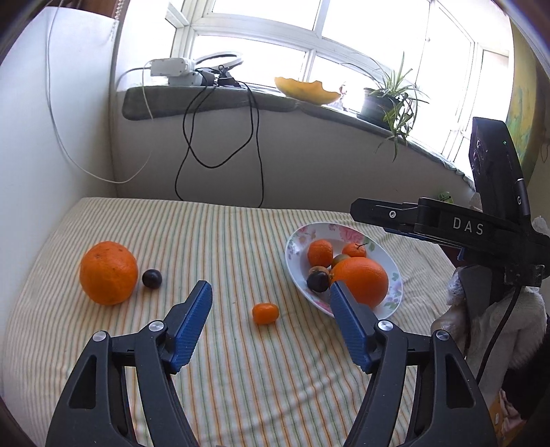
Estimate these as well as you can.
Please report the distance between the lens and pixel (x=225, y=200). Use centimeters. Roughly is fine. roughly 57 centimeters
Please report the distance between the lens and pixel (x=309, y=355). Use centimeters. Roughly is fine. roughly 19 centimeters
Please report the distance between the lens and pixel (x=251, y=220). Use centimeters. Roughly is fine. roughly 35 centimeters
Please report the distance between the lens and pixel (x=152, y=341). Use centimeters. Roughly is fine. roughly 6 centimeters
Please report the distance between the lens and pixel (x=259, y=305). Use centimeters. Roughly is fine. roughly 21 centimeters
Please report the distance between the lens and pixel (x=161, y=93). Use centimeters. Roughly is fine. roughly 36 centimeters
